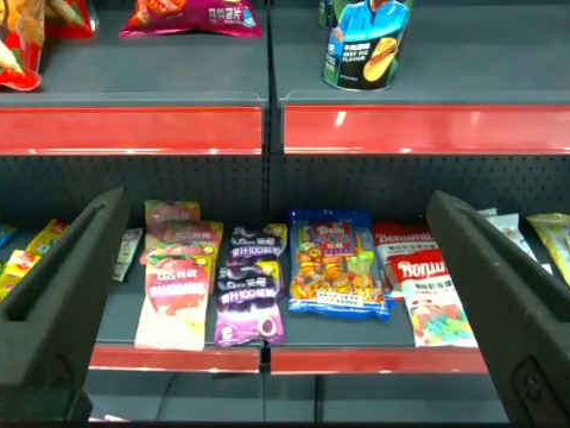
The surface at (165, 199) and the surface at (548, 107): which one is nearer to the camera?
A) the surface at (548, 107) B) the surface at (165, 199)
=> A
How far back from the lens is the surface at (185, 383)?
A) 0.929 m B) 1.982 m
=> A
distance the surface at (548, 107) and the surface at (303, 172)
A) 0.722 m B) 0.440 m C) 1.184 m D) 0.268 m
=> B
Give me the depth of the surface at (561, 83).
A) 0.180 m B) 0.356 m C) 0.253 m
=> B
